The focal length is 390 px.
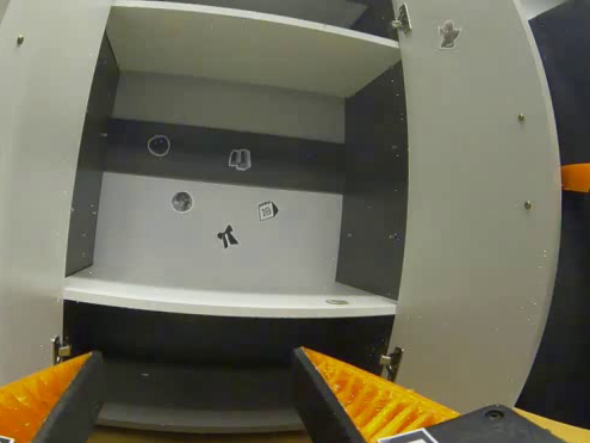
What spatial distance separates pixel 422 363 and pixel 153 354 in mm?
480

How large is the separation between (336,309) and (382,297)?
11.8 cm

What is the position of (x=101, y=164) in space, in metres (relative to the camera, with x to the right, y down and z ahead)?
(-0.339, -0.113, 0.603)

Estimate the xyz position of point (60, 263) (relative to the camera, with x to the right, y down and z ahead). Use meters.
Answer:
(-0.251, 0.058, 0.356)

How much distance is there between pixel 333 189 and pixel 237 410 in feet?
1.642

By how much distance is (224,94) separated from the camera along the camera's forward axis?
0.695 m

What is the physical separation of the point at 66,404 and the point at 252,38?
576 millimetres

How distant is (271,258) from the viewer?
2.445ft

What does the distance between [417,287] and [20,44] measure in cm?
51.8

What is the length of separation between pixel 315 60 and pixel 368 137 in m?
0.183

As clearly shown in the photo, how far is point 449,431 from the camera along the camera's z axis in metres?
0.083

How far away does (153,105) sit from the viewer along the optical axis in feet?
2.143

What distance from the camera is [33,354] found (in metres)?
0.278

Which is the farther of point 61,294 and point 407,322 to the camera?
point 407,322

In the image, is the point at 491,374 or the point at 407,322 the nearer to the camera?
the point at 491,374

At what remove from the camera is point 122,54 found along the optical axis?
0.557 metres

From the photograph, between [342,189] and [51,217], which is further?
[342,189]

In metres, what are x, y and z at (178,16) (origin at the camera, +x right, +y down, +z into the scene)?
(-0.150, -0.327, 0.445)

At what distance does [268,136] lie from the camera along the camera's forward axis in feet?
2.386

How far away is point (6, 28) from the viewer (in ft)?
0.525

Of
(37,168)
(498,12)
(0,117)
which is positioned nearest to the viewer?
(0,117)

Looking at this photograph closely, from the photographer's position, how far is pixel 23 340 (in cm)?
25.4

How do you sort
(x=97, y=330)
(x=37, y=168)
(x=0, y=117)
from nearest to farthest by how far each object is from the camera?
1. (x=0, y=117)
2. (x=37, y=168)
3. (x=97, y=330)
